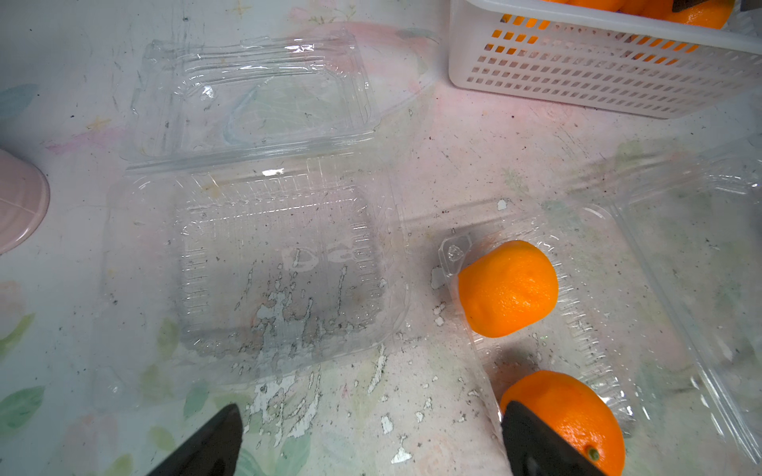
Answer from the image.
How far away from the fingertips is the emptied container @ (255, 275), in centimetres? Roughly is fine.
Around 18 cm to the emptied container @ (255, 275).
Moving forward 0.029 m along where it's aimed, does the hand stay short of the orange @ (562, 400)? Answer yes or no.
yes
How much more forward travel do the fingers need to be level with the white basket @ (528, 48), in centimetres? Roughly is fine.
Estimated 23 cm.
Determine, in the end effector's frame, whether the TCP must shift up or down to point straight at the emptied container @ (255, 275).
The gripper should go down.
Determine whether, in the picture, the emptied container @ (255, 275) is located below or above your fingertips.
In the picture, the emptied container @ (255, 275) is above the fingertips.
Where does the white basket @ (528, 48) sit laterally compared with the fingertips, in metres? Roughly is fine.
Something like 0.14 m right.
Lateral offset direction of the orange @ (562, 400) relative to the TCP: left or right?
Right, I think.
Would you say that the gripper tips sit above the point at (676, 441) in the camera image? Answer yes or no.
Yes.
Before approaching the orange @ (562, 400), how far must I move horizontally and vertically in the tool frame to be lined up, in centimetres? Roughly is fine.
The gripper should go 13 cm right and 8 cm down.
